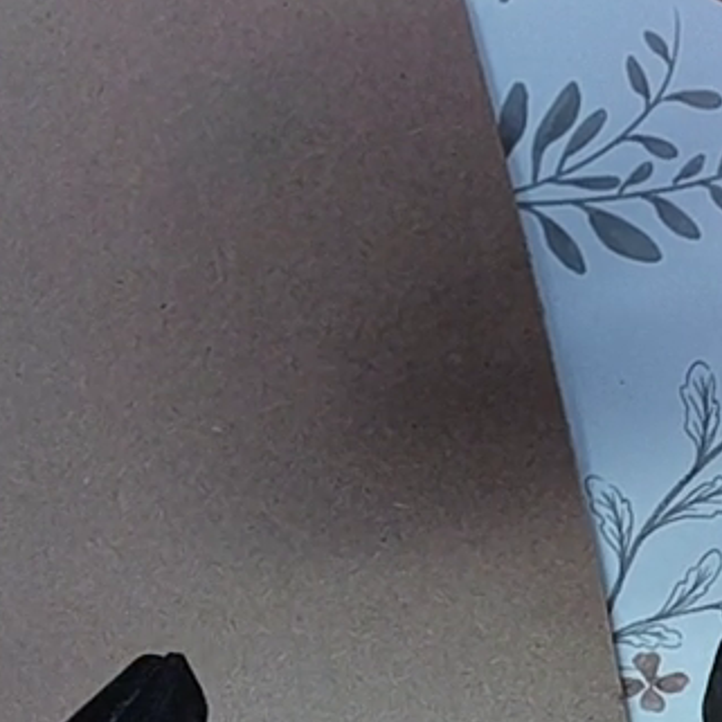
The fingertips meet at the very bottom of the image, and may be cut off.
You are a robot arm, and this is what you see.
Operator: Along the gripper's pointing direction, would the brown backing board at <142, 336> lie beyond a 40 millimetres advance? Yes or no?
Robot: Yes.
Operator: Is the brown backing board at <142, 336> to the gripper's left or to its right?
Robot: Left.
